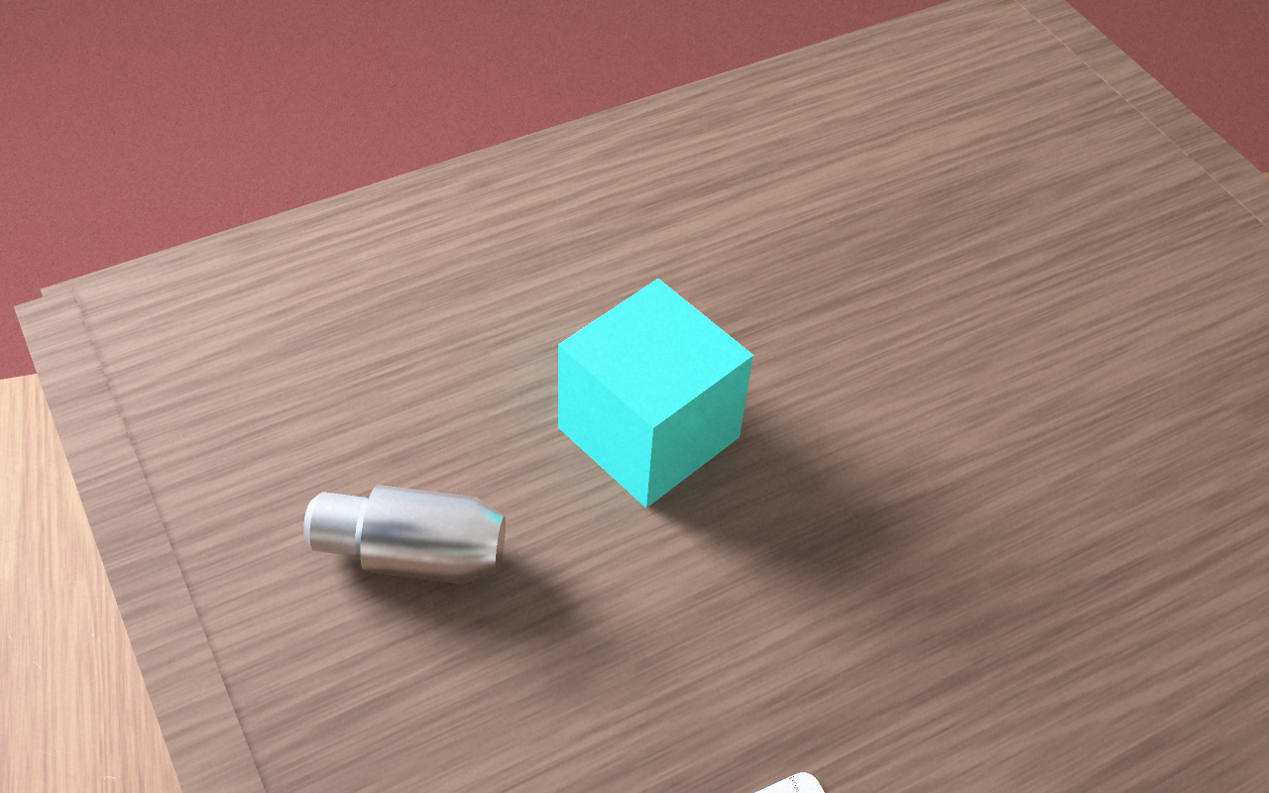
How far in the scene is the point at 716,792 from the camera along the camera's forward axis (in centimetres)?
28.3

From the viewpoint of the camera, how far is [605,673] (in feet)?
0.980

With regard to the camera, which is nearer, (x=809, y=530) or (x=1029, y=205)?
(x=809, y=530)

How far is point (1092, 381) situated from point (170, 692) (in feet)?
0.765

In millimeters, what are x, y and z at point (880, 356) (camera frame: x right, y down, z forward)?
(63, -10, 357)

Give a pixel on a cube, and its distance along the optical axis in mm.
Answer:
(652, 391), 307 mm

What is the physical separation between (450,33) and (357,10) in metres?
0.137

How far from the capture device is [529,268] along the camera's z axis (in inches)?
14.63

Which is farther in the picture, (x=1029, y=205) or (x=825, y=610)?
(x=1029, y=205)

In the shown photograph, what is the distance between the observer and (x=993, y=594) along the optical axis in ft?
1.033

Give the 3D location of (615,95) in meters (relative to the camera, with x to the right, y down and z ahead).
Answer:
(-0.025, -0.392, 1.809)

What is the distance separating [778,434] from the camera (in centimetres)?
34.0

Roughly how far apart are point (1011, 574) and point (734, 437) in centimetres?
7.2

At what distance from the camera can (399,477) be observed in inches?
12.91

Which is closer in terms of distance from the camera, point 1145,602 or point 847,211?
point 1145,602

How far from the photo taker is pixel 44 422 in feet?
2.130

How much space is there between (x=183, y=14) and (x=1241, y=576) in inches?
71.43

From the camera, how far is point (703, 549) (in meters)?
0.319
